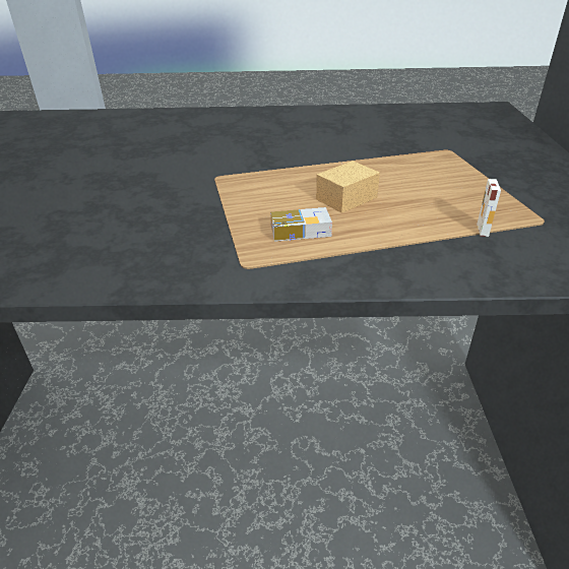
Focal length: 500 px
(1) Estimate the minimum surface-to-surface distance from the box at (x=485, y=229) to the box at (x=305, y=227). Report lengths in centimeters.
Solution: 21
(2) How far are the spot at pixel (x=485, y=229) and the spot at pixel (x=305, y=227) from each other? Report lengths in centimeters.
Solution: 25
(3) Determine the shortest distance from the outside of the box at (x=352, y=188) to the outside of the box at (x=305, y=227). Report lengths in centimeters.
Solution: 4
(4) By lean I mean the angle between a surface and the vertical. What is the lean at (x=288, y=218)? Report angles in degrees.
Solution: 90
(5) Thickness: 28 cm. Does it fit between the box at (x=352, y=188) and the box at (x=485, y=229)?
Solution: no
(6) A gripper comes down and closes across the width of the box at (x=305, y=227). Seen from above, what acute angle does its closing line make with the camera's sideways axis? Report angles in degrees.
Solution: 83
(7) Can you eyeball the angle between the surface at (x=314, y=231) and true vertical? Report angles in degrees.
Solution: 0
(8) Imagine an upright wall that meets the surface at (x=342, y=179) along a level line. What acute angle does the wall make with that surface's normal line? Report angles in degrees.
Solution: 1
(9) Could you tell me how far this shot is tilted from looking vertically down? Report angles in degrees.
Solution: 53
